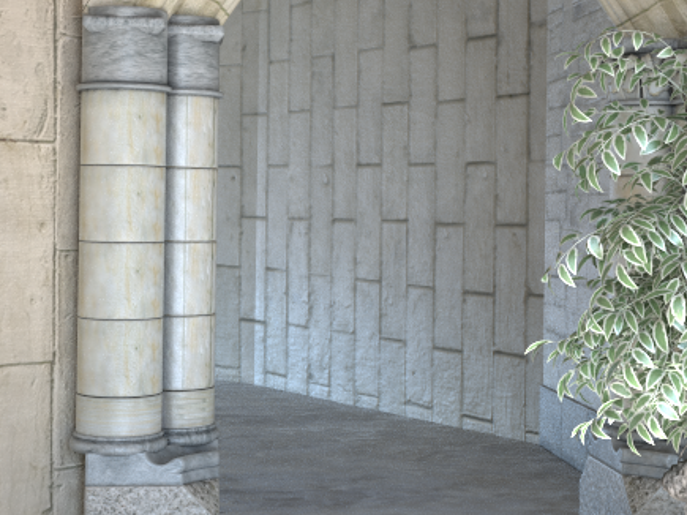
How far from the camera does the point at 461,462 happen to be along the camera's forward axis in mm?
6531

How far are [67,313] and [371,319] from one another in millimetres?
3949

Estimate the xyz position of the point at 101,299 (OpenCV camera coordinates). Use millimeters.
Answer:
(-724, 124, 4202)

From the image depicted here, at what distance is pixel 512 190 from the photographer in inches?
283

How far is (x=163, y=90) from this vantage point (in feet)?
14.0

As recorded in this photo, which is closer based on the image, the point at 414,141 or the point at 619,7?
the point at 619,7

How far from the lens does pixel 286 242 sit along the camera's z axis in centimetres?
893

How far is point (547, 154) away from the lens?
6954mm

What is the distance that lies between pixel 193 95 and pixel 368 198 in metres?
3.89

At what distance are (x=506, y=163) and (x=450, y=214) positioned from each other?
52 cm

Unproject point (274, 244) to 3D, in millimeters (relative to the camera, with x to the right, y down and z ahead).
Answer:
(-449, -89, 9050)

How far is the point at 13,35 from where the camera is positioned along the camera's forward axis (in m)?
4.19

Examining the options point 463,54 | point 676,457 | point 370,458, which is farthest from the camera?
point 463,54

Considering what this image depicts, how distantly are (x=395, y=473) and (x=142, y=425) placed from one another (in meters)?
2.21

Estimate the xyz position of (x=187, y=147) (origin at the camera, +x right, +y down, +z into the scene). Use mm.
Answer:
(-489, -344, 4365)

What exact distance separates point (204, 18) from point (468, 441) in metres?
3.37

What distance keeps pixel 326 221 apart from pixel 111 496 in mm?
4491

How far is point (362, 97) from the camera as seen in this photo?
27.0 feet

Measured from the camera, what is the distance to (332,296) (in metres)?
8.52

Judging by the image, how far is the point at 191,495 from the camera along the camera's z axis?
13.9 feet

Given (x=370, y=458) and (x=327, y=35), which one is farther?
(x=327, y=35)

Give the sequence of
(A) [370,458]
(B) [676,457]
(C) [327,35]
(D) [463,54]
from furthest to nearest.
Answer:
(C) [327,35]
(D) [463,54]
(A) [370,458]
(B) [676,457]
